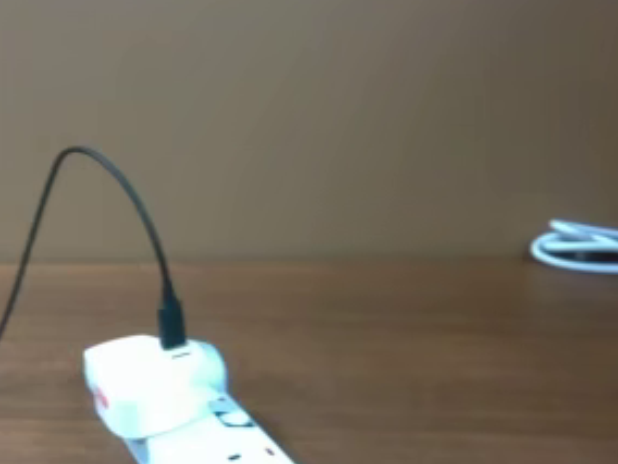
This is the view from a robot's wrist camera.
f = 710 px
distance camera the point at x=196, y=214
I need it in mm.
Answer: about 631 millimetres
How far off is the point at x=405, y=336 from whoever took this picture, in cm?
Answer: about 53.9 centimetres
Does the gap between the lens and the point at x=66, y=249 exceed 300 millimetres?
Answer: yep
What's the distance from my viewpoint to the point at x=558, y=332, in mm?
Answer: about 561 millimetres
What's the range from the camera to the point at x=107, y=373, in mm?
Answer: about 365 millimetres
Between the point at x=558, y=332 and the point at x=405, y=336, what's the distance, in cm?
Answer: about 11.2 centimetres
